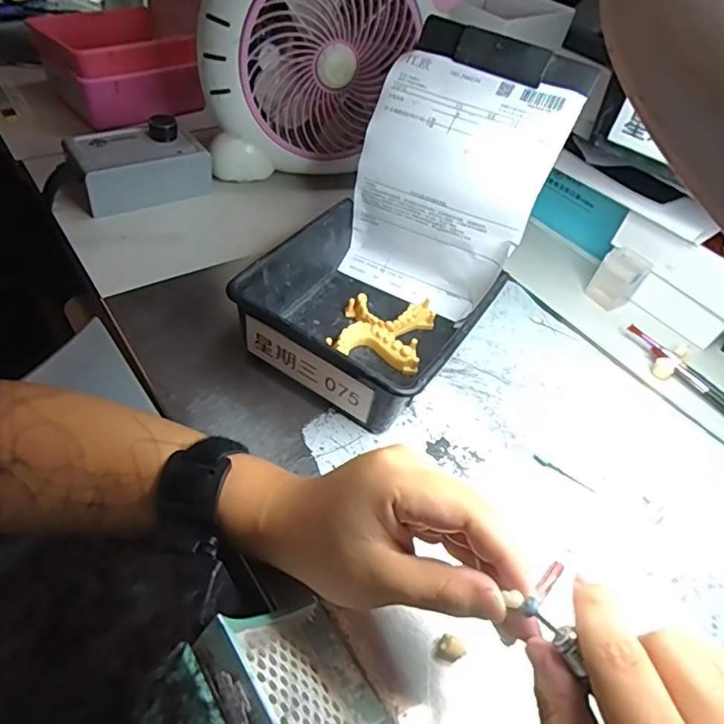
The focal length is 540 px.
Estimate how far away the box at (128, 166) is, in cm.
57.6
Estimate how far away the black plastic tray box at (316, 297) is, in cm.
44.4
